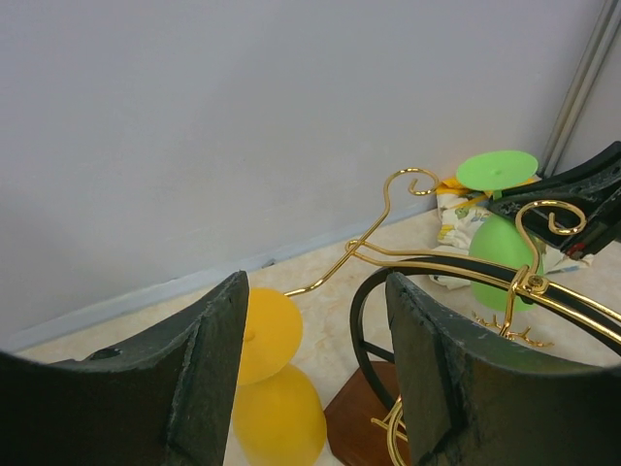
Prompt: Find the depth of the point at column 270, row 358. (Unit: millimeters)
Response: About 236 millimeters.

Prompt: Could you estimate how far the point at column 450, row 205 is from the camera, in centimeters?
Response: It's about 69.7 centimeters away.

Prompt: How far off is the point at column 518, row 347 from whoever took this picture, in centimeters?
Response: I'd say 7.9 centimeters.

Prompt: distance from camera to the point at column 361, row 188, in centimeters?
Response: Estimated at 67.0 centimeters.

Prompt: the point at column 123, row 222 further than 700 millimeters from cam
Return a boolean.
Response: False

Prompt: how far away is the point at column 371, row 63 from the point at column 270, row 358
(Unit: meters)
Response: Straight line: 0.448 meters.

